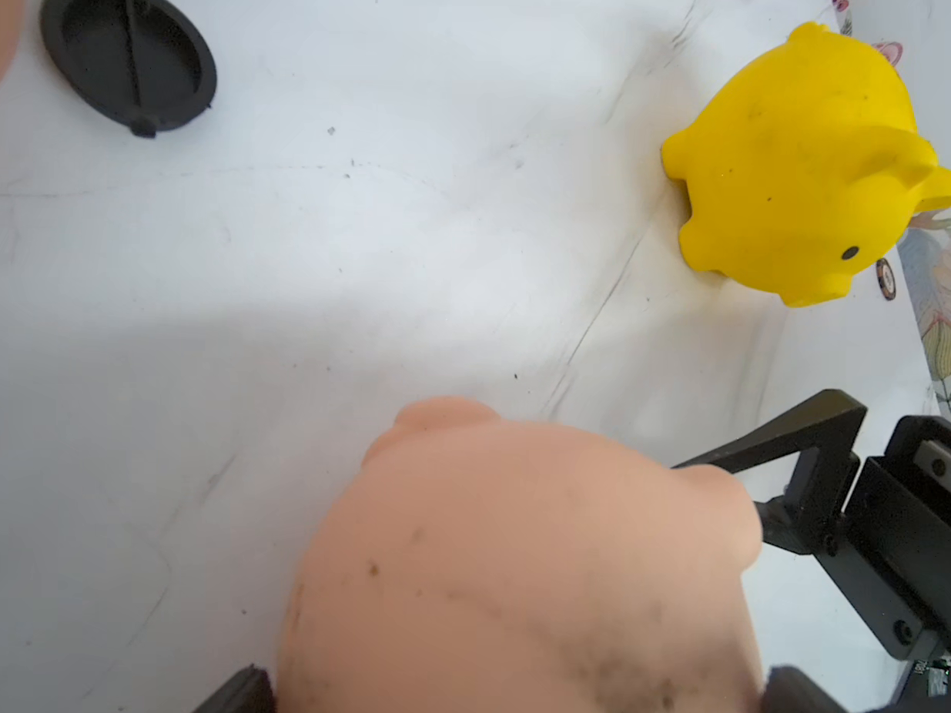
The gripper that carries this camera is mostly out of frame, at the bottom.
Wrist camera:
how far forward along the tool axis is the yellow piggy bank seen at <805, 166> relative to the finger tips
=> 18.1cm
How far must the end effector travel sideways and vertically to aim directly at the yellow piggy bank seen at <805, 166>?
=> right: 12.4cm, then up: 7.4cm
